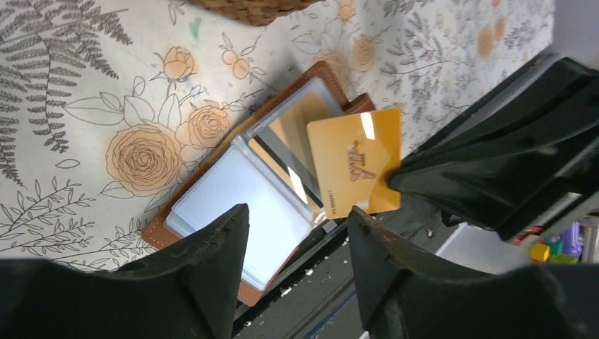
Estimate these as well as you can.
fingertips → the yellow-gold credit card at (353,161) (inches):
2.4
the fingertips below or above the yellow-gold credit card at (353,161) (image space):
below
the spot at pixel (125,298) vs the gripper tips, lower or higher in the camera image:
lower
